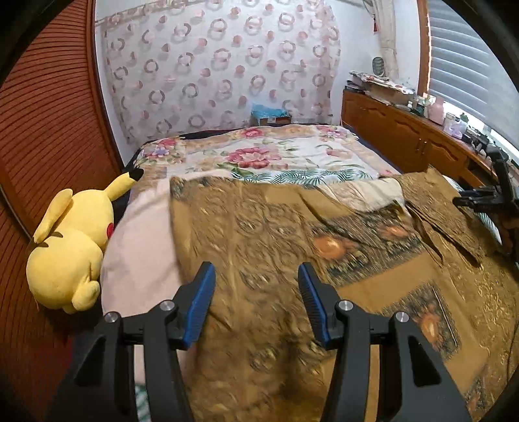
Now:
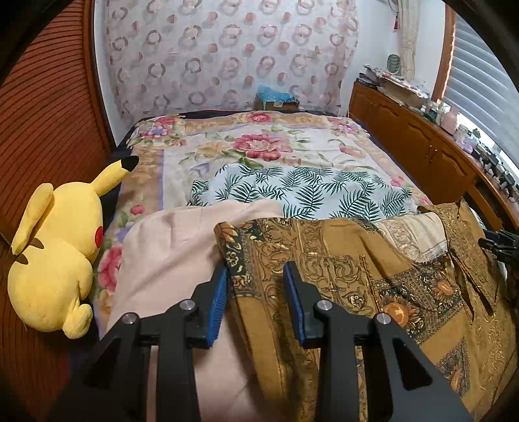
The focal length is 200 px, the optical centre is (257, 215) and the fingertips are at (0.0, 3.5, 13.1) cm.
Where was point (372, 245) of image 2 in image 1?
[309, 198]
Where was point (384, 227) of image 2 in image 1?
[326, 187]
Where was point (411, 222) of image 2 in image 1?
[359, 183]
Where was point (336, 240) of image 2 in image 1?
[276, 195]
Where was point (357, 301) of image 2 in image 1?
[286, 232]
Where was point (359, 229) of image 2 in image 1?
[298, 188]
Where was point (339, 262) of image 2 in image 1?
[274, 207]
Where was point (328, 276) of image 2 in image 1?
[261, 214]
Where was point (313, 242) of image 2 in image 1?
[253, 194]
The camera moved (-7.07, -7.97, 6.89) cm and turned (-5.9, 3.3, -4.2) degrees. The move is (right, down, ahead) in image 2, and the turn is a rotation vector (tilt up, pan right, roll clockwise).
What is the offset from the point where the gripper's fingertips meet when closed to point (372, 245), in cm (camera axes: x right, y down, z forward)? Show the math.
Match in image 1: (309, 198)
Lens distortion: too large to triangulate
Depth by eye: about 19.5 cm
Right of the camera: about 12.8 cm
Down from the camera: about 3.4 cm
Offset = (right, down, depth) - fingertips = (12.8, 3.4, 19.5) - (0.0, 3.5, 13.1) = (12.8, -0.1, 6.4) cm
Would closing now pinch that exact spot? no
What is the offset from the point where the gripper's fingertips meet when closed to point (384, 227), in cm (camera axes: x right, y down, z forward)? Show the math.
Match in image 1: (326, 187)
Lens distortion: too large to triangulate
Depth by eye: about 21.6 cm
Right of the camera: about 16.0 cm
Down from the camera: about 1.5 cm
Offset = (right, down, depth) - fingertips = (16.0, 1.5, 21.6) - (0.0, 3.5, 13.1) = (16.0, -2.0, 8.5) cm
Would closing now pinch that exact spot? no
